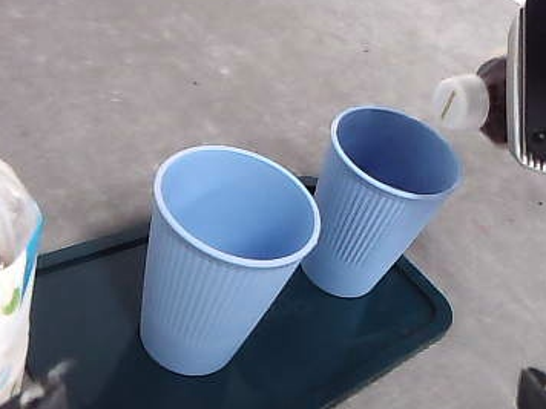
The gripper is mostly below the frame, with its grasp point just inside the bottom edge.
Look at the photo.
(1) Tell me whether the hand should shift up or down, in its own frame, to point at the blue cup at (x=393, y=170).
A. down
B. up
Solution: A.
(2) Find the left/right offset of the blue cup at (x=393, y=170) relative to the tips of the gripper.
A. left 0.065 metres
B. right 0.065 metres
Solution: B.
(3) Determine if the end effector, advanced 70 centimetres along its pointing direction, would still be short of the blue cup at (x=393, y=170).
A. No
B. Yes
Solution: A.
